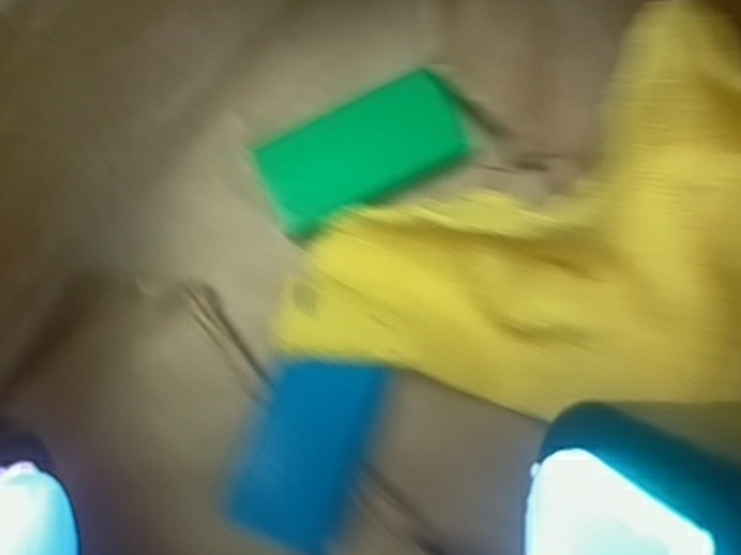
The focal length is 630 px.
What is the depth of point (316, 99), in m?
0.20
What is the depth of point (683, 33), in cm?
14.5
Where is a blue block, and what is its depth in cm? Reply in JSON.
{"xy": [308, 457], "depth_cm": 15.9}
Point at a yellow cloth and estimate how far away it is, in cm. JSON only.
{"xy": [650, 270], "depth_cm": 16.9}
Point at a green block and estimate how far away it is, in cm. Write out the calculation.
Pixel: (363, 149)
Endpoints: (270, 197), (466, 103)
Size in pixels = sqrt((466 - 270)^2 + (197 - 103)^2) = 217 px
Physical size ≈ 6.5 cm
Depth = focal length * physical size / size in pixels = 630 * 6.5 / 217 = 18.9 cm
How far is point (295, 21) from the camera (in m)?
0.20
